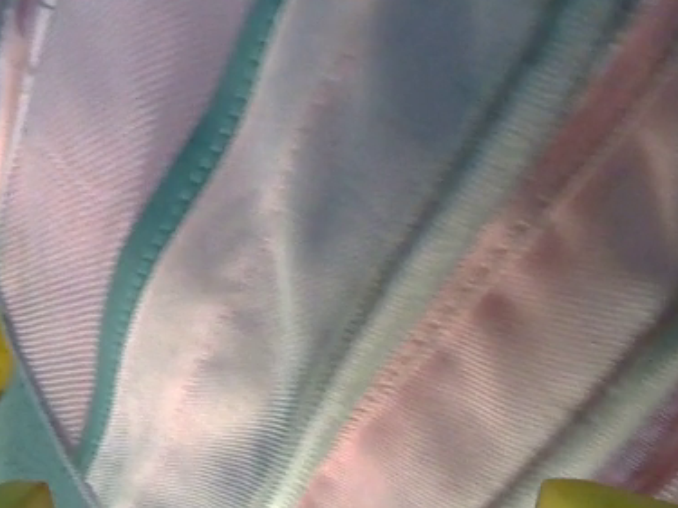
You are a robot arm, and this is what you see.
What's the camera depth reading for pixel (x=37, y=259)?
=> 20.8 centimetres.
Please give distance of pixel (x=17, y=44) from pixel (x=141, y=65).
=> 7.2 centimetres.
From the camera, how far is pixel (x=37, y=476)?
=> 39.6 centimetres.
